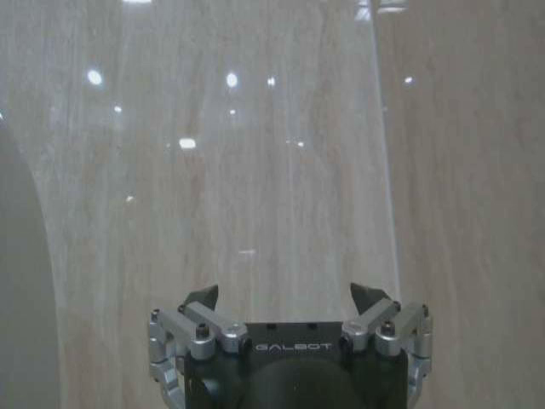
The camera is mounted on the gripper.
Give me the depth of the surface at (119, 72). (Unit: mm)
486 mm.
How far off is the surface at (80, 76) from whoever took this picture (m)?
It's about 0.479 m away.
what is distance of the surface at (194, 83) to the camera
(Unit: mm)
Around 495 mm.
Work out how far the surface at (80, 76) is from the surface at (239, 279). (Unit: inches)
Estimated: 15.2 in.
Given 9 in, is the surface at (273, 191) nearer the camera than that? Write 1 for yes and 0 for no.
0
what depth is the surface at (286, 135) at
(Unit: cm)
The surface at (286, 135) sits about 49.7 cm away.
